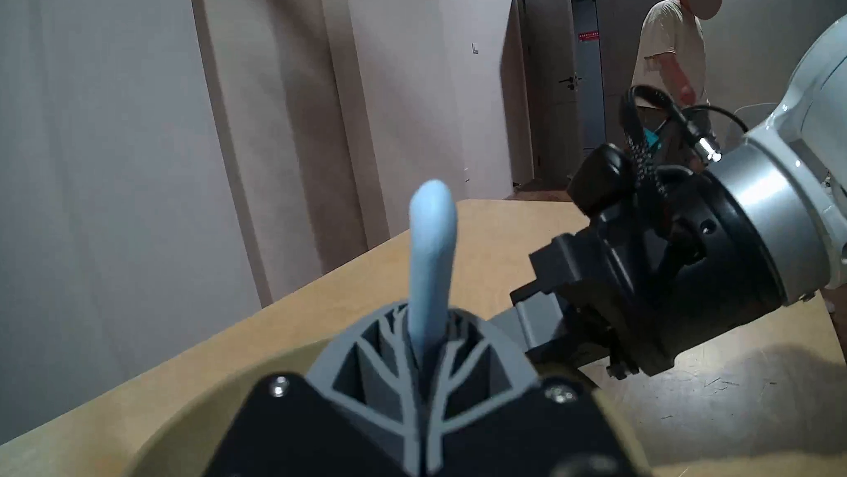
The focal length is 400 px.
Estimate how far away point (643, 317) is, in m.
0.16
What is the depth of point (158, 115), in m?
1.22
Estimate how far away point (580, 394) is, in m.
0.07
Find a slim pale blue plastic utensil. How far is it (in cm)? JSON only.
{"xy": [429, 242], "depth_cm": 8.7}
